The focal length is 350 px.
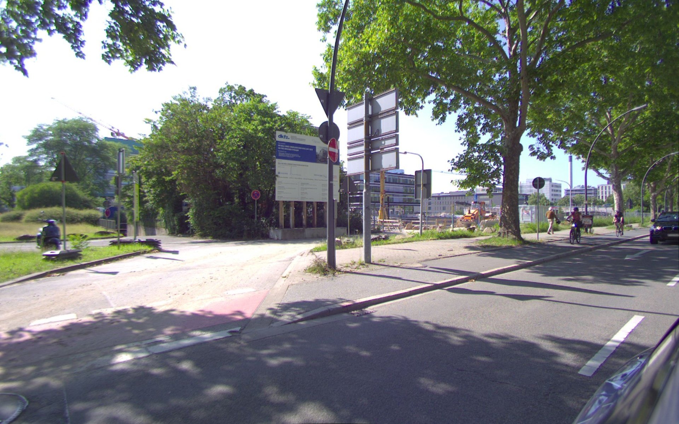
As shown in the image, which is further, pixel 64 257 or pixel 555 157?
pixel 555 157

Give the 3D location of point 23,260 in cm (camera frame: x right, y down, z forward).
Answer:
(-818, 134, 921)

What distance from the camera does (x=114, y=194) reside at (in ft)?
40.4

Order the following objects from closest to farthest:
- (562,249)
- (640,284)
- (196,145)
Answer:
(640,284) → (562,249) → (196,145)

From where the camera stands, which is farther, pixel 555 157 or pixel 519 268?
pixel 555 157

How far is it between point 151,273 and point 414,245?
9.94 metres

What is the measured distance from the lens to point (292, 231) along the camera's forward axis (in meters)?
21.9

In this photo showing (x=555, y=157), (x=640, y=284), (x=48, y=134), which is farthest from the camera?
(x=48, y=134)

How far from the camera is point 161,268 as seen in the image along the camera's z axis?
28.9 ft

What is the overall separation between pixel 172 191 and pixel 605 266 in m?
31.3

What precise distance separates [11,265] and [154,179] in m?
24.6

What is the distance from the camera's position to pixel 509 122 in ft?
54.7

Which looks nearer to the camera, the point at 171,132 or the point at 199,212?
the point at 171,132

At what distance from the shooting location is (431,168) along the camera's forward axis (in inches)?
719

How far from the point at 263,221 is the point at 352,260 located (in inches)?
533

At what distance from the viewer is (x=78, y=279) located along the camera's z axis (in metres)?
7.55

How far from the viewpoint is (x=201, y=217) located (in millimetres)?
24368

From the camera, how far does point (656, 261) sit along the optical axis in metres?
11.0

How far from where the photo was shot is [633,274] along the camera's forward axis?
28.9 feet

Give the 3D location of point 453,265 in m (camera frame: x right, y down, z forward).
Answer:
(3.23, 1.51, 9.53)

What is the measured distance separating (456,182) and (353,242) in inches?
266

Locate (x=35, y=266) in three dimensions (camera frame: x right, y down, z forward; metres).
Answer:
(-7.21, 1.36, 8.47)

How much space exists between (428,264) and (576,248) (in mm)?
8445
